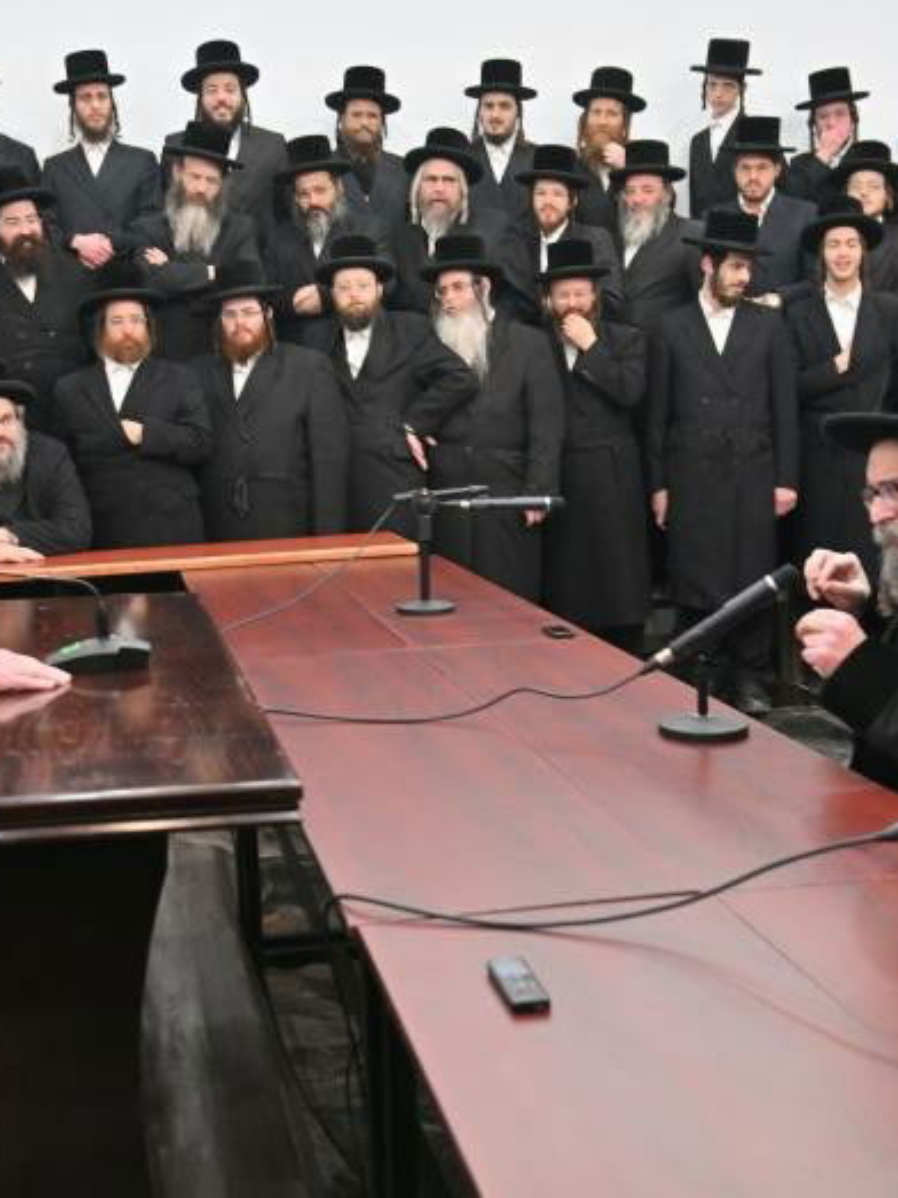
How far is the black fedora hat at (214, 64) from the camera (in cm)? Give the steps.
Opposite edges: (180, 77), (259, 71)
True size ≈ 35.1 cm
Size in pixels = √((259 - 180)² + (77 - 71)²) = 79 px
Focal length ≈ 1560 px
Distance = focal length · true size / size in pixels = 1560 · 35.1 / 79 = 693.1 cm
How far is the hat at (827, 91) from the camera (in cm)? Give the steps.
Opposite edges: (796, 106), (868, 95)
True size ≈ 34.4 cm
Size in pixels = √((868 - 796)² + (106 - 95)²) = 73 px
Distance = focal length · true size / size in pixels = 1560 · 34.4 / 73 = 735.1 cm
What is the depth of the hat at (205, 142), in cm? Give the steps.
Opposite edges: (161, 153), (239, 163)
True size ≈ 32.0 cm
Size in pixels = √((239 - 161)² + (163 - 153)²) = 79 px
Distance = focal length · true size / size in pixels = 1560 · 32.0 / 79 = 631.9 cm
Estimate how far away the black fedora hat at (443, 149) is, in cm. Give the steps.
Opposite edges: (405, 169), (483, 169)
True size ≈ 33.3 cm
Size in pixels = 483 - 405 = 78 px
Distance = focal length · true size / size in pixels = 1560 · 33.3 / 78 = 666.0 cm
